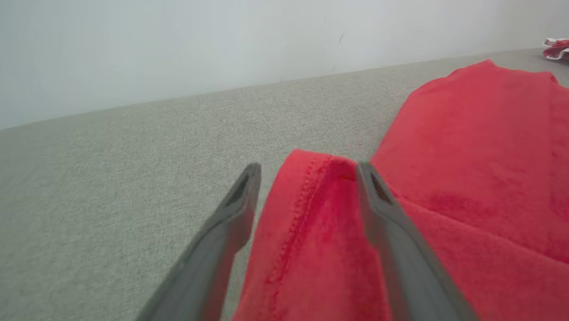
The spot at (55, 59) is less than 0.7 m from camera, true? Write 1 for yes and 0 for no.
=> 1
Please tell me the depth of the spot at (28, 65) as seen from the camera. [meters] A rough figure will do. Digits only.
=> 0.38
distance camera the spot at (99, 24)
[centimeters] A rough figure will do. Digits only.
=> 38
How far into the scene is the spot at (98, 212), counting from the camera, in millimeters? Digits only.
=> 179
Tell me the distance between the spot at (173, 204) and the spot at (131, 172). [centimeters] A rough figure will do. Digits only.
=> 5
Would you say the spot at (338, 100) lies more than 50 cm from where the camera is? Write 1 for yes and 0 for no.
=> 0
